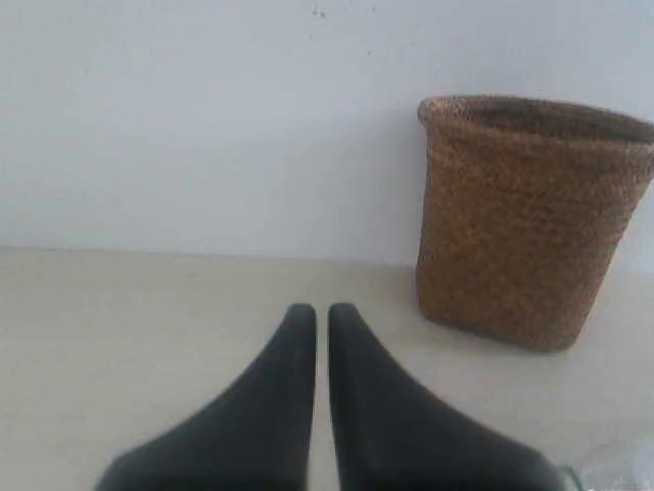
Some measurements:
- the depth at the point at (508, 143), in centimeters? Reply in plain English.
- The point at (508, 143) sits about 43.3 cm away.
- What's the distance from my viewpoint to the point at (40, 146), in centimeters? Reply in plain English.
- 63.0 cm from the camera.
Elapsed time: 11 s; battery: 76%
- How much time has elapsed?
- 11 s
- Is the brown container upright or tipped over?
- Upright
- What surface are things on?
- They are on a plain, light beige surface in front of a pale wall.
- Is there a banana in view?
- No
